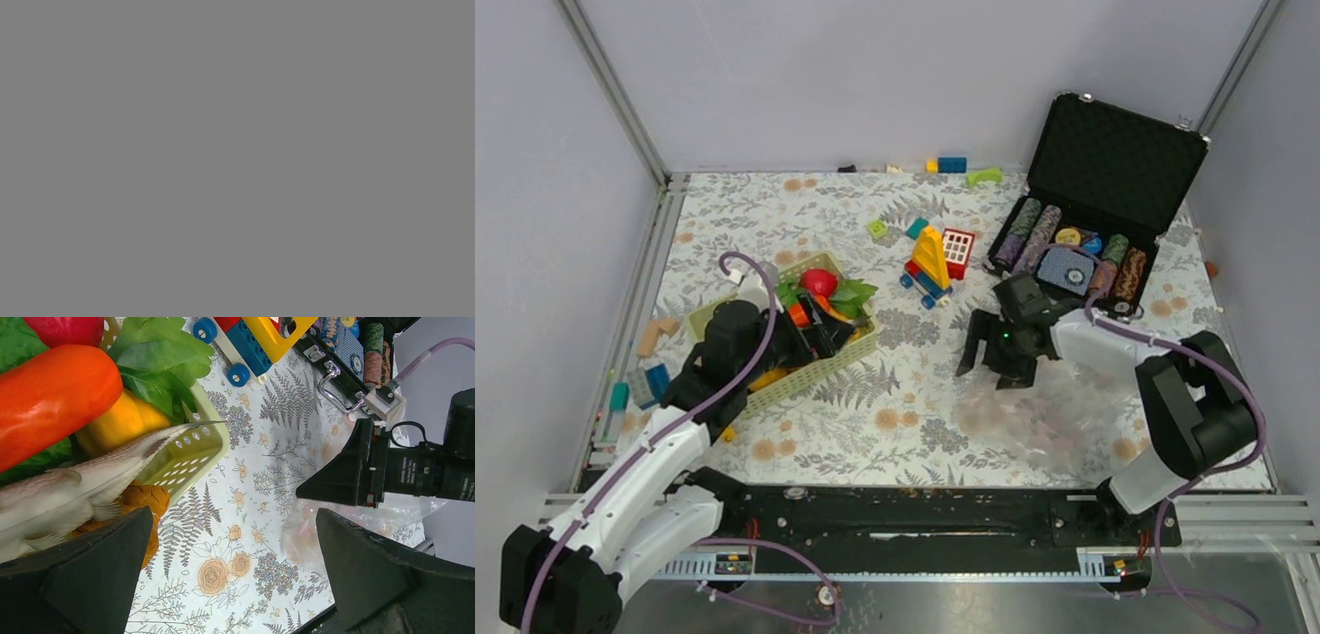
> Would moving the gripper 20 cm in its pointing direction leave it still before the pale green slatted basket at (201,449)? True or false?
false
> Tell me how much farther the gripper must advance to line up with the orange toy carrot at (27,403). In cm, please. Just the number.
3.8
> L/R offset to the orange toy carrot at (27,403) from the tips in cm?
left: 10.3
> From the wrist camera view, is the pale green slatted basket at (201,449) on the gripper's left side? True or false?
true
